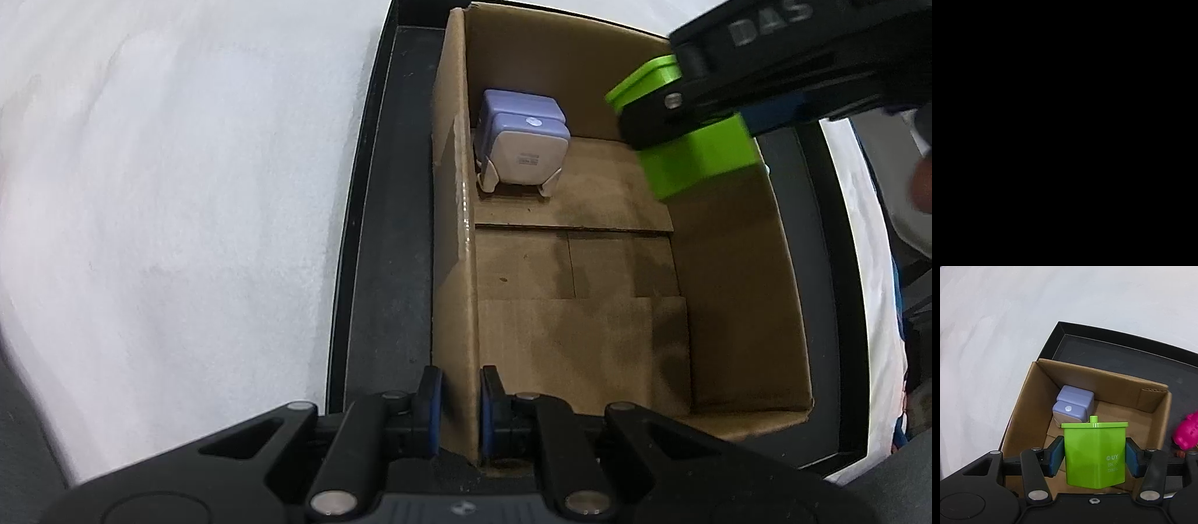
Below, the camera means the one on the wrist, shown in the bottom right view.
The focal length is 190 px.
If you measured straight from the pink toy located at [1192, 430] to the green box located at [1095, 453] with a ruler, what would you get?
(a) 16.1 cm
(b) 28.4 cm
a
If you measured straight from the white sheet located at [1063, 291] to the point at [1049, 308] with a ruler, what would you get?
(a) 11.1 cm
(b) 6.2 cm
b
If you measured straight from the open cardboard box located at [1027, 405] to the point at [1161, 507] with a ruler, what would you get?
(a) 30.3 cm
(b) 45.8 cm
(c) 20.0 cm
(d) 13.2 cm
c
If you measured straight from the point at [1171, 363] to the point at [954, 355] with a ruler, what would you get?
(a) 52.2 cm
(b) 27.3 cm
a
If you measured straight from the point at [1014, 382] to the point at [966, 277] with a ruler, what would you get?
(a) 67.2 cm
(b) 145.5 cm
a
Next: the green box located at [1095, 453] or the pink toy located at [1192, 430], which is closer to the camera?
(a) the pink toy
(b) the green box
b
